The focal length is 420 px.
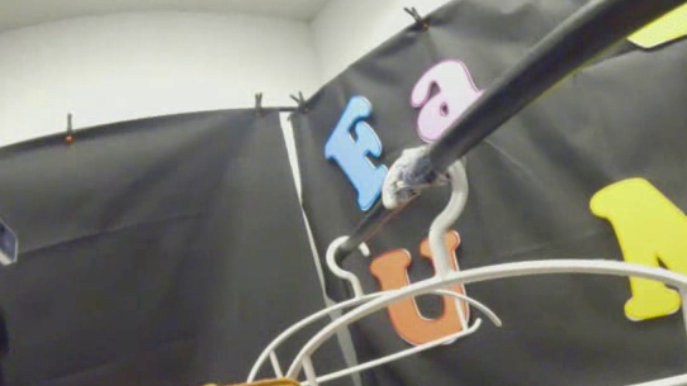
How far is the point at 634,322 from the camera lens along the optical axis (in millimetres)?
566

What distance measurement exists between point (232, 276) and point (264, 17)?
219.8cm

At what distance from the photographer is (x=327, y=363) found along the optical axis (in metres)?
0.965

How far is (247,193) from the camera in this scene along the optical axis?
1.249 metres

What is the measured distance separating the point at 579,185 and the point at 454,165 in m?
0.627

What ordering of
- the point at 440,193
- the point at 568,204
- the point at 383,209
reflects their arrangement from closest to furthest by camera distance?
the point at 383,209, the point at 568,204, the point at 440,193

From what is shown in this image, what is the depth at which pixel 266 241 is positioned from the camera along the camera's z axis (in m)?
1.195

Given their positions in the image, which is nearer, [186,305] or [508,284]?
[508,284]

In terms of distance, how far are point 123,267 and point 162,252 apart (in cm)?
12.1

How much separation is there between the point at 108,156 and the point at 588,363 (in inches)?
52.55

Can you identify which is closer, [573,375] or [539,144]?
[573,375]

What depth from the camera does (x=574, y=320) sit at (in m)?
0.653

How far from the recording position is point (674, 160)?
57.6 centimetres

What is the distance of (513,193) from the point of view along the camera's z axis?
827 millimetres

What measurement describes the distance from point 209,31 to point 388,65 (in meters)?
1.696

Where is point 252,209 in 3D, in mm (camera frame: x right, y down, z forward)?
(-276, 46, 1230)

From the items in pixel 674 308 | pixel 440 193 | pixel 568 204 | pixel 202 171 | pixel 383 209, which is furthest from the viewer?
pixel 202 171

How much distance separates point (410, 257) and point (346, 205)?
298 millimetres

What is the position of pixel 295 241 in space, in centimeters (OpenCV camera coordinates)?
(-14.7, 16.1, 124.0)

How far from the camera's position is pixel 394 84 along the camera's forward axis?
3.751ft

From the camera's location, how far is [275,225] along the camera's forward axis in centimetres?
123.8

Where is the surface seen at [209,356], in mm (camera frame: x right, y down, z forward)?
(-373, 451, 958)

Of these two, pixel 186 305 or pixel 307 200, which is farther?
pixel 307 200
